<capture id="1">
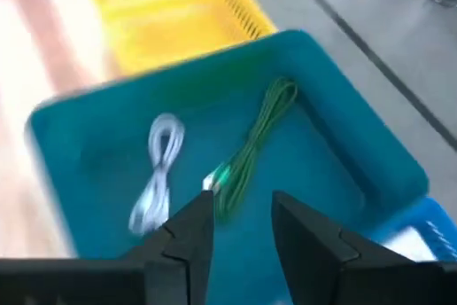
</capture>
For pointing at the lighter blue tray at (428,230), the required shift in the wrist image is down.
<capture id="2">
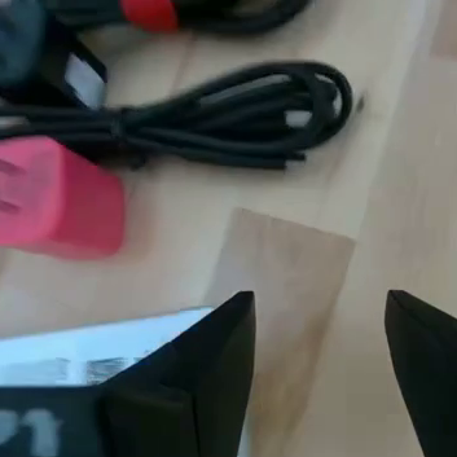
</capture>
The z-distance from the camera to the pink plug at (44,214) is 0.13m.
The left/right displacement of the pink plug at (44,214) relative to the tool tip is 0.08m left.
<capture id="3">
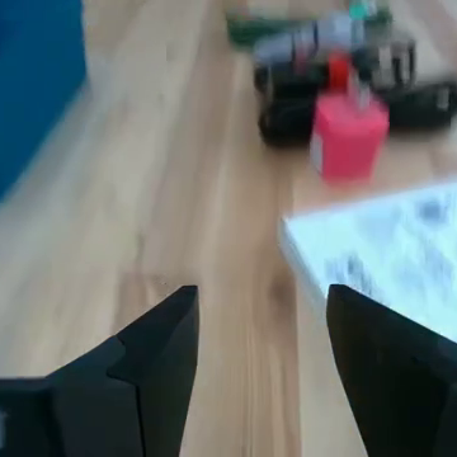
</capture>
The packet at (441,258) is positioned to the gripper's right.
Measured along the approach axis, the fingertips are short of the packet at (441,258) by 0.08m.
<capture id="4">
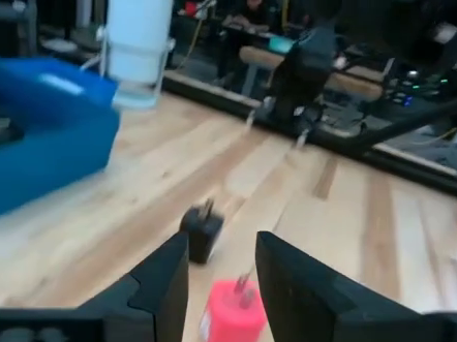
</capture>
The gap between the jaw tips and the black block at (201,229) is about 0.18m.
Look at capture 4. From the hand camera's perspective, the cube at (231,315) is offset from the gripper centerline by 0.09m down.
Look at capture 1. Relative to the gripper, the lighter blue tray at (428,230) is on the right.
